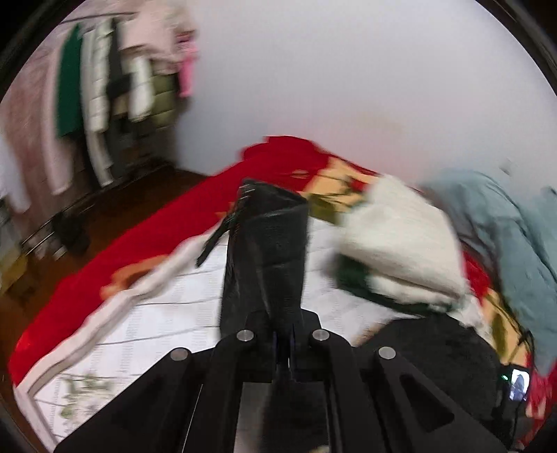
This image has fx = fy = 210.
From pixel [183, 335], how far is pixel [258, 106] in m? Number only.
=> 1.521
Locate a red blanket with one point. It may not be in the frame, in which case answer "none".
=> [146, 237]
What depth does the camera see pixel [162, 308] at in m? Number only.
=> 0.437
